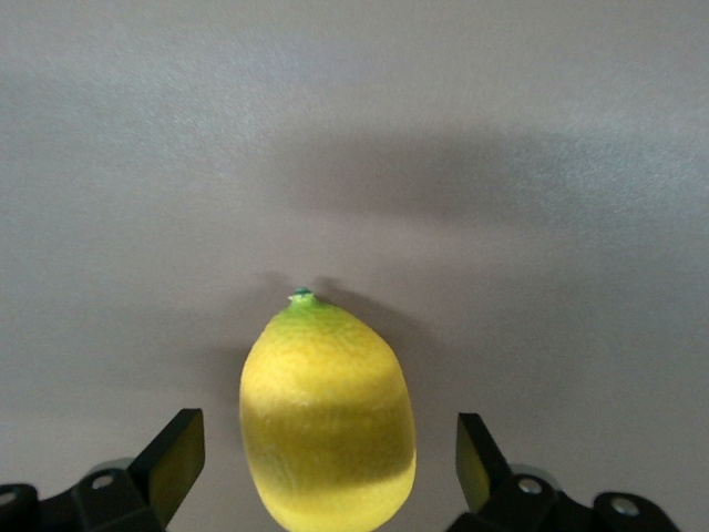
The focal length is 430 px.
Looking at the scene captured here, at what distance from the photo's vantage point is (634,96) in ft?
0.52

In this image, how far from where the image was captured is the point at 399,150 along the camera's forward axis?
0.534 ft

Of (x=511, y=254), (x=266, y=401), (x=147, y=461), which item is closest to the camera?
(x=147, y=461)

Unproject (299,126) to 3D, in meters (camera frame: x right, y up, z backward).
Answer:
(-0.022, 0.054, -0.160)

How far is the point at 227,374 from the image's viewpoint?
7.43 inches

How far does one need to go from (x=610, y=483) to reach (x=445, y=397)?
0.313ft

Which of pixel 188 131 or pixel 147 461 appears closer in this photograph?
pixel 147 461

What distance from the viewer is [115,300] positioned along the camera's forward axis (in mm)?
179

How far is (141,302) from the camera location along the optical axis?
17.9 centimetres

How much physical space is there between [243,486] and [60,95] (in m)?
0.18

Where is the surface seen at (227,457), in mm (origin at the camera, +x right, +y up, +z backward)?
(-61, -87, -200)

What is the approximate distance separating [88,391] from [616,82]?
0.823 feet

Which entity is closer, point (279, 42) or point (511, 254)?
point (279, 42)

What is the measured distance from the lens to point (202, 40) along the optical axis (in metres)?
0.15

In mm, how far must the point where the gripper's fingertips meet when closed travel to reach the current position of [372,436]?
30

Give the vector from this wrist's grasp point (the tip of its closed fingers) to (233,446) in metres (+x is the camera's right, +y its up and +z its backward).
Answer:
(-0.048, -0.019, -0.034)

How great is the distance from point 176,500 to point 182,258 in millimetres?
89

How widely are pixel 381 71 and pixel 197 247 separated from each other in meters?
0.10

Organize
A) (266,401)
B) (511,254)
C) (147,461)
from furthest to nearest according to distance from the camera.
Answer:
(511,254) → (266,401) → (147,461)

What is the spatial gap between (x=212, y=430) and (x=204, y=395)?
19mm

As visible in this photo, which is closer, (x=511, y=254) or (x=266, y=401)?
(x=266, y=401)

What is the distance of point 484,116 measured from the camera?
0.16 metres

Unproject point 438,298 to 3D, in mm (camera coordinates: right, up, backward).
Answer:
(33, -12, -179)

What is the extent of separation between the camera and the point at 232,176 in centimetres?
16.5

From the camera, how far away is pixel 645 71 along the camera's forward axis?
15.5 cm

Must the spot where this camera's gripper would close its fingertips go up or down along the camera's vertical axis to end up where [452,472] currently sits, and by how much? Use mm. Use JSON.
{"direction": "down", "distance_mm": 34}

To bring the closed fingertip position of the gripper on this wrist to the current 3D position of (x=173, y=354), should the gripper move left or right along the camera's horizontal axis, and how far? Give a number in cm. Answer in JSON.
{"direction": "left", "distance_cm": 7.0}
